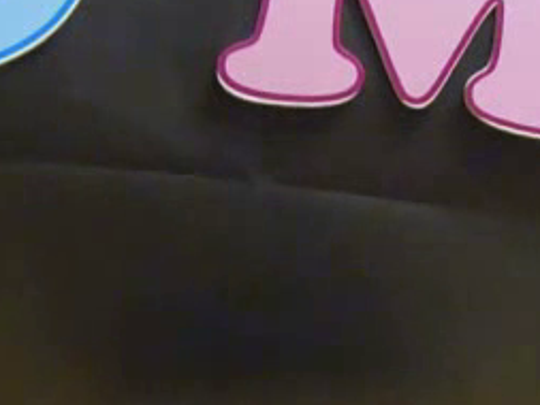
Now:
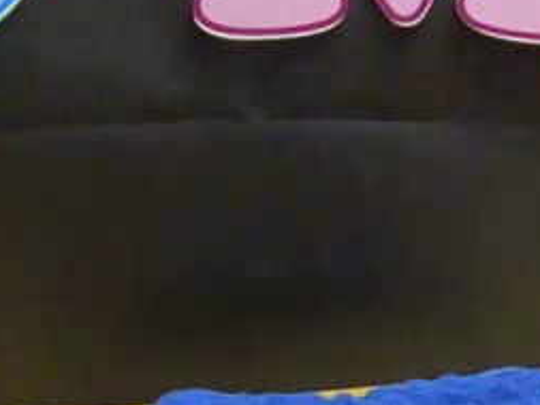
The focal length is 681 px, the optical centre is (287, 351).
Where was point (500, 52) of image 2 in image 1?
[499, 142]
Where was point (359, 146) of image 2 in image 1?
[354, 217]
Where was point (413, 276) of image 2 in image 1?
[386, 346]
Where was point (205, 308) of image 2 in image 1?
[183, 356]
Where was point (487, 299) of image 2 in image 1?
[453, 375]
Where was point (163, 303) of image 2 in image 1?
[143, 347]
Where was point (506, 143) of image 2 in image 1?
[492, 229]
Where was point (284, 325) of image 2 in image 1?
[257, 381]
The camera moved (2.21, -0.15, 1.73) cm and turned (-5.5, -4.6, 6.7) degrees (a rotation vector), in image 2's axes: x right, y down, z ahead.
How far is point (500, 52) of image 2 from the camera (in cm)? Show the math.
Match in image 1: (499, 142)
Lens distortion: too large to triangulate
Depth by eye: about 46.2 cm
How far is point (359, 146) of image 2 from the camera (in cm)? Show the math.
Match in image 1: (354, 217)
Lens distortion: too large to triangulate
Depth by eye: about 48.9 cm
